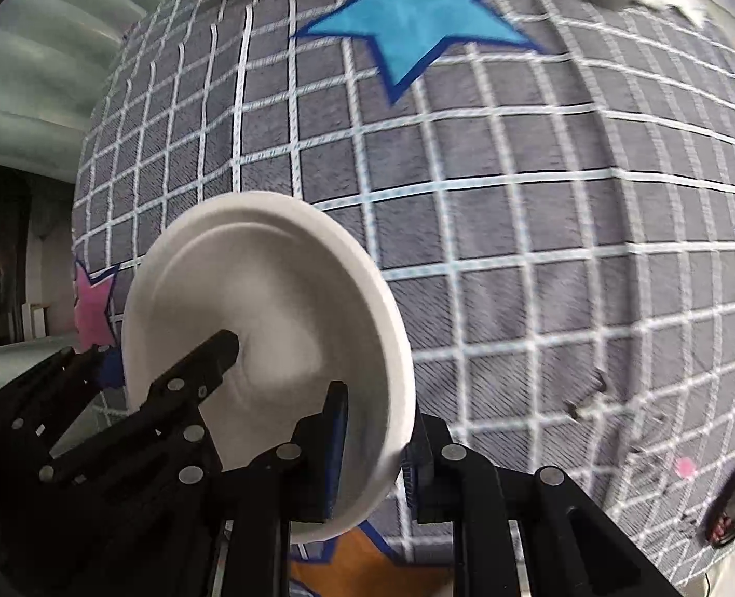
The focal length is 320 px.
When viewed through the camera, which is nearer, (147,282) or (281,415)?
(147,282)

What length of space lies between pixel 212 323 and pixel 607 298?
0.207 m

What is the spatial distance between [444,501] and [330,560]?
8.01 inches

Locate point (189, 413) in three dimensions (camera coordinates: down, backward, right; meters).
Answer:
(0.039, -0.092, -0.061)

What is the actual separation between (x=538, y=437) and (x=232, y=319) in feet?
0.581

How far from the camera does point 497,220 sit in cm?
15.8

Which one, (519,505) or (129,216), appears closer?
(519,505)

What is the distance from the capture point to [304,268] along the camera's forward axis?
0.125 meters

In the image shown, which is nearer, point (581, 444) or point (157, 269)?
point (157, 269)

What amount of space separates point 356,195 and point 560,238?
0.116 m

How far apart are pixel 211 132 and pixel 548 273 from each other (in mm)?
244

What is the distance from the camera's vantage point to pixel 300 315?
0.479ft

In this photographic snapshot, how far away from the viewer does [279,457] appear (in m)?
0.074

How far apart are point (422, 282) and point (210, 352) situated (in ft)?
0.359

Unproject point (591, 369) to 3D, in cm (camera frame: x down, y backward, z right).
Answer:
(3.9, -14.6, 12.6)

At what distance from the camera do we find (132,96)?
0.728ft

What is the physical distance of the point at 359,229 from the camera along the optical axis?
0.573 feet

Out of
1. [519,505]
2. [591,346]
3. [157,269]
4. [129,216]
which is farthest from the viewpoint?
[129,216]

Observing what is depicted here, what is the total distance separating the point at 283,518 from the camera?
0.055 m

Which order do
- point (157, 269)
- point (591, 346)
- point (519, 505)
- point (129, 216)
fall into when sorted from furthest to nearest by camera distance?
point (129, 216) → point (591, 346) → point (157, 269) → point (519, 505)

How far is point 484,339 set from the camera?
0.161 metres

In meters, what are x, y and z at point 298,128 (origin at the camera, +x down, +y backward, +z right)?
(-0.109, -0.181, -0.044)

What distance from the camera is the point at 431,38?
0.160m
